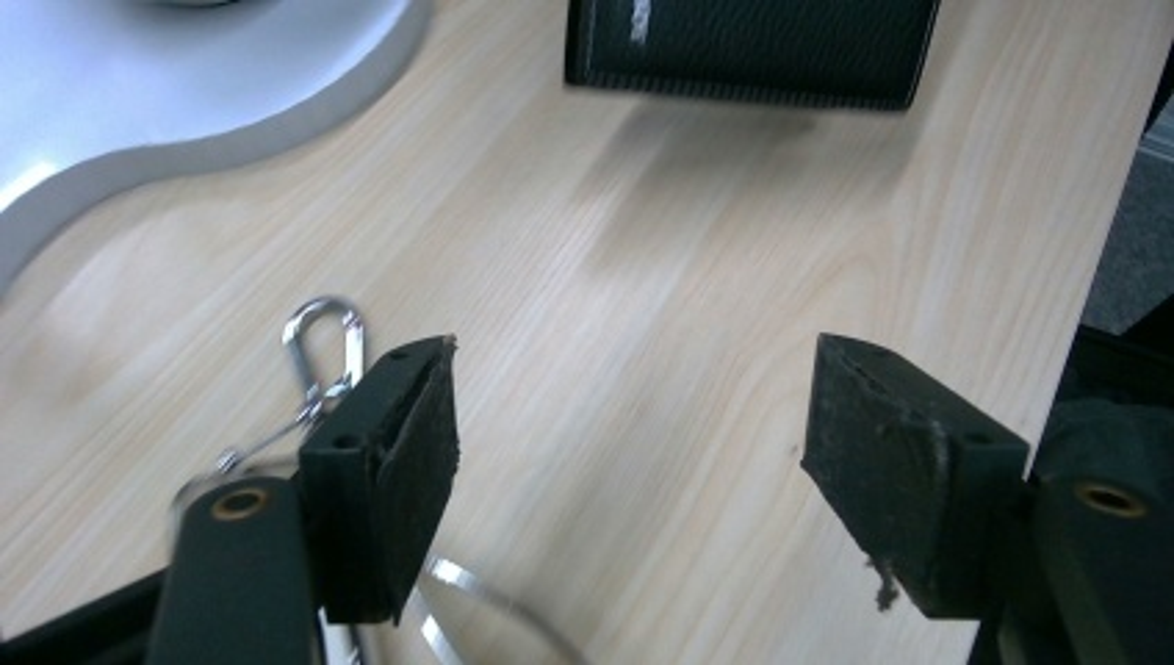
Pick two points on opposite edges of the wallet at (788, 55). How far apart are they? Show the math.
Actual size: about 10.0 cm
Endpoints: (566, 55), (923, 55)
Size in pixels = 923 - 566 = 357 px
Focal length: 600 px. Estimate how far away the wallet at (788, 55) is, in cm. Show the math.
Distance from the camera = focal length * actual size / size in pixels = 600 * 10.0 / 357 = 16.8 cm
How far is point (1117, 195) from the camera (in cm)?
20.2
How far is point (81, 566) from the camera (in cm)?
15.7
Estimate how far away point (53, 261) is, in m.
0.196
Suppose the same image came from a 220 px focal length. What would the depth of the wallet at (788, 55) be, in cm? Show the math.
Distance from the camera = focal length * actual size / size in pixels = 220 * 10.0 / 357 = 6.2 cm
